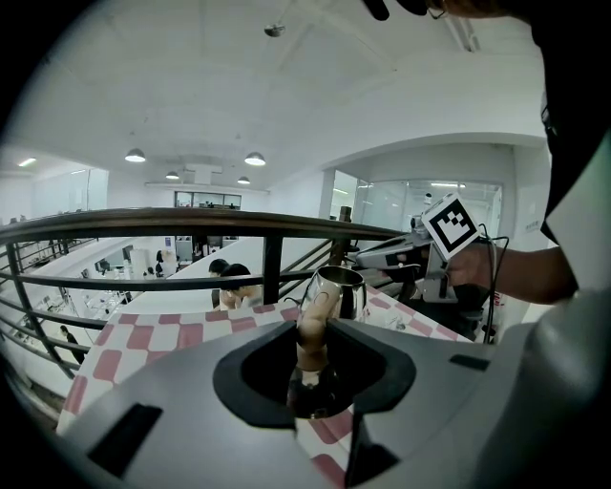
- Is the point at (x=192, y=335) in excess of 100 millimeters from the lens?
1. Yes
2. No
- 1. Yes
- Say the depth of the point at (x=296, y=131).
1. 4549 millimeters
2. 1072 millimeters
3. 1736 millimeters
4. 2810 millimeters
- 4. 2810 millimeters
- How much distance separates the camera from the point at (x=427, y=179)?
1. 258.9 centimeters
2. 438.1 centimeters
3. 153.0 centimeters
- 1. 258.9 centimeters
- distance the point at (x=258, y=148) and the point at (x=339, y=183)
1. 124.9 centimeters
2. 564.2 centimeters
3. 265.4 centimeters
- 3. 265.4 centimeters
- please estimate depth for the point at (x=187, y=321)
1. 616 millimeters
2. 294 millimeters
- 2. 294 millimeters
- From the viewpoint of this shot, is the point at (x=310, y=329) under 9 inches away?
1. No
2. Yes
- 2. Yes
